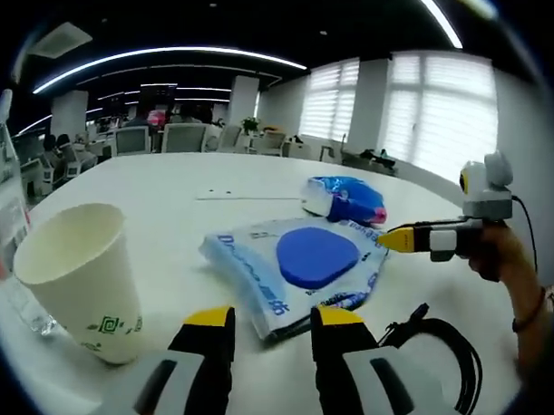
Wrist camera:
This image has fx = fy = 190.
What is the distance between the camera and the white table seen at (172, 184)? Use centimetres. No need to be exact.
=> 38 centimetres.
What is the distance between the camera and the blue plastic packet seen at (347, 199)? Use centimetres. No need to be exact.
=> 28 centimetres.
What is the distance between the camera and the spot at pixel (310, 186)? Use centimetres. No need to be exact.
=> 33 centimetres.
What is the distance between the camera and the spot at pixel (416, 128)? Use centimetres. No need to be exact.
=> 181 centimetres.
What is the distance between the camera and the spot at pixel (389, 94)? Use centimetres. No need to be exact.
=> 213 centimetres.
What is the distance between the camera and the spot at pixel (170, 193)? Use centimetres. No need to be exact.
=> 33 centimetres.
